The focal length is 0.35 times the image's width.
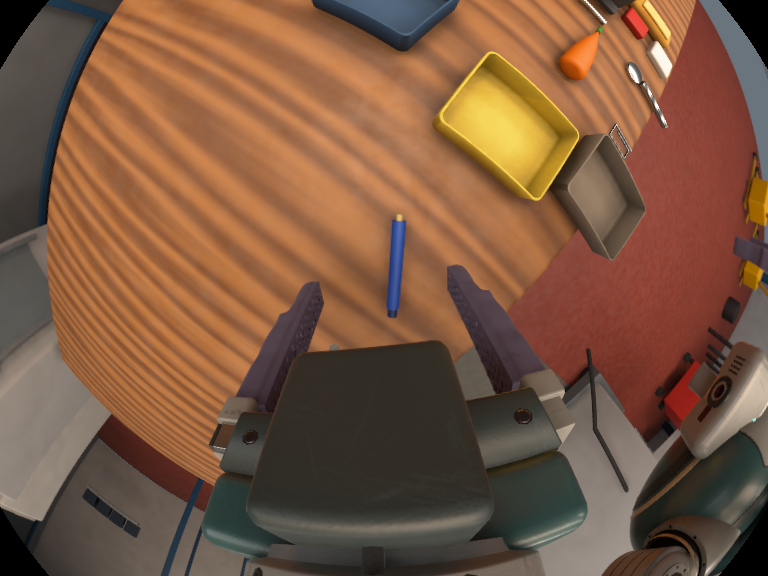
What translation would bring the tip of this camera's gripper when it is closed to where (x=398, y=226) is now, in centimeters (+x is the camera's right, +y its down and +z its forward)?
(1.6, -6.5, 11.5)

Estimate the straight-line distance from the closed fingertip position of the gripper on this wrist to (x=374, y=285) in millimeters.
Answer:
160

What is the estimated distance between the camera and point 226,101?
0.23 meters

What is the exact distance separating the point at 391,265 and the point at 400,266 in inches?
0.41

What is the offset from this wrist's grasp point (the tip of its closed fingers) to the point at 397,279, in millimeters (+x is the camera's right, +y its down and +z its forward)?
(16, -8, 140)

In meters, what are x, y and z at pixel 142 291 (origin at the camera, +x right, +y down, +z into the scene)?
(-0.418, 0.006, 0.327)

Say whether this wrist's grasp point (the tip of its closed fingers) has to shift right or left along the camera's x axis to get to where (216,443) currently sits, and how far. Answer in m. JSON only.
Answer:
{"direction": "left", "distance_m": 0.051}

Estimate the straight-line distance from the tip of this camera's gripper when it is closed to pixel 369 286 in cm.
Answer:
16.1

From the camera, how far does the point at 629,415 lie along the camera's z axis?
5.895 ft

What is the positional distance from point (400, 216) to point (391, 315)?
0.399 ft

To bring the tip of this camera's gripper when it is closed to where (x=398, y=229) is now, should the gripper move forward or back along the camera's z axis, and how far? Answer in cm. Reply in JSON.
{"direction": "forward", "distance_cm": 11.7}

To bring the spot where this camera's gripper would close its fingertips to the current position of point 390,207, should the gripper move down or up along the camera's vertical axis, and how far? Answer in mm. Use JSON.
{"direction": "up", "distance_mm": 89}

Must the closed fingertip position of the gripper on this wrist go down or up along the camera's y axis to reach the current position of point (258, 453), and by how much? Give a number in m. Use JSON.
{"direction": "down", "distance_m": 0.041}

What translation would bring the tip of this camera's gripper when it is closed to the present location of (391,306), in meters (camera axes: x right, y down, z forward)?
(0.009, 0.024, 0.154)

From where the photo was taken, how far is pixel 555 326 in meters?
1.26

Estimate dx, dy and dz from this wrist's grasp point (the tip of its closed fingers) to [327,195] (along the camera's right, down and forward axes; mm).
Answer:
(-64, -103, 115)

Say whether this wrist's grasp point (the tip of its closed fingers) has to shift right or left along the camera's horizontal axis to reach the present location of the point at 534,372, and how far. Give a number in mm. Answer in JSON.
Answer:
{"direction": "right", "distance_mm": 49}

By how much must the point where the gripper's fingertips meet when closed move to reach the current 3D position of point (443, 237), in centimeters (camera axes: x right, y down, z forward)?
(7.0, -5.8, 13.7)

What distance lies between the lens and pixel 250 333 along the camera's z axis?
0.36 m

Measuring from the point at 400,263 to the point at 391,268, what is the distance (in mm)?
12
